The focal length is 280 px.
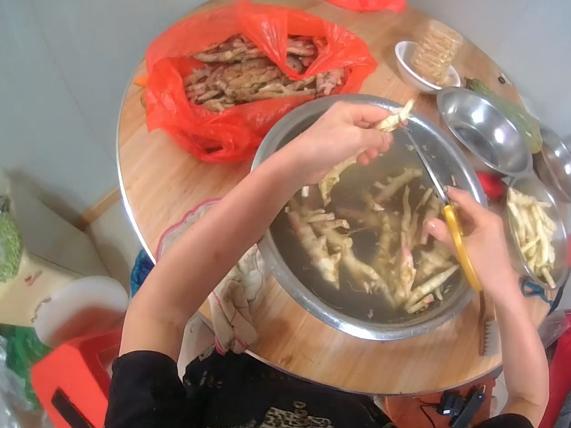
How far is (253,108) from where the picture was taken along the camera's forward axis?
40.8 centimetres

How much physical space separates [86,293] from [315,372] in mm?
639

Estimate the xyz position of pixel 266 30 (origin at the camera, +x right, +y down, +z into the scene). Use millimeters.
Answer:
(-39, -296, 383)

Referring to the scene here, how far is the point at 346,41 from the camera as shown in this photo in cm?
40.5

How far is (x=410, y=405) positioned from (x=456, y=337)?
1.286 feet

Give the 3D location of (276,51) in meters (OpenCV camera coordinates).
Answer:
(-0.021, -0.267, 0.406)

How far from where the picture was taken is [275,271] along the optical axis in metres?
0.309

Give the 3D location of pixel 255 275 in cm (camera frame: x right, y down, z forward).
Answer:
(-4.4, 8.8, 39.6)

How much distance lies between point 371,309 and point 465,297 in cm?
13.9

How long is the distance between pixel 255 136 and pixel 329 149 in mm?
180

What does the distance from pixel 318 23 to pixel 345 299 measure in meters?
0.449

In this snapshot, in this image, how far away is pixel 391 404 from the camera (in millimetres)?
610

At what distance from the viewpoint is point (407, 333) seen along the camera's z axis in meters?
0.291

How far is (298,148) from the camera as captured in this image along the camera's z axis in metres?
0.274

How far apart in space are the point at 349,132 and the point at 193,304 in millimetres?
241

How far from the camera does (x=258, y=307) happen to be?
0.387 metres

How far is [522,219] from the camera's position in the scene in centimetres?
42.3

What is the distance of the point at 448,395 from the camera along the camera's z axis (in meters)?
0.609
